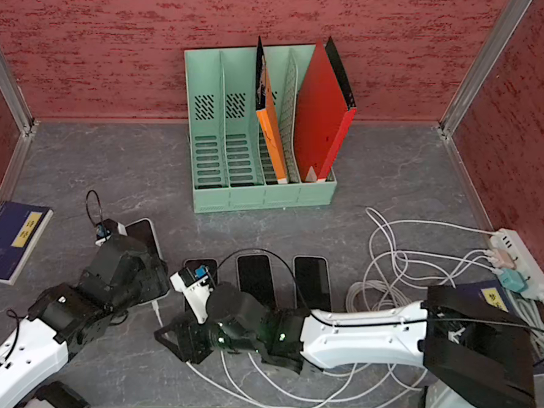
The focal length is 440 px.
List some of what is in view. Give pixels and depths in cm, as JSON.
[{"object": "green file organizer", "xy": [233, 170], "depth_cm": 112.8}, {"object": "red folder", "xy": [322, 133], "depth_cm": 91.4}, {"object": "orange folder", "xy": [264, 108], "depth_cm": 82.9}, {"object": "grey patterned folder", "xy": [291, 75], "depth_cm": 104.9}]
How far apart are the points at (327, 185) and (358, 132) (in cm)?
28.6
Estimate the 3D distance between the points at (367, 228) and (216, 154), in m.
0.41
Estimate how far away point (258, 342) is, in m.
0.63
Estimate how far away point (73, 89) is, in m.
1.19
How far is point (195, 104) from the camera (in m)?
1.12
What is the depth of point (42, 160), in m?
1.15
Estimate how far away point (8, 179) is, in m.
1.17
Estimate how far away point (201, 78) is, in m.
1.05
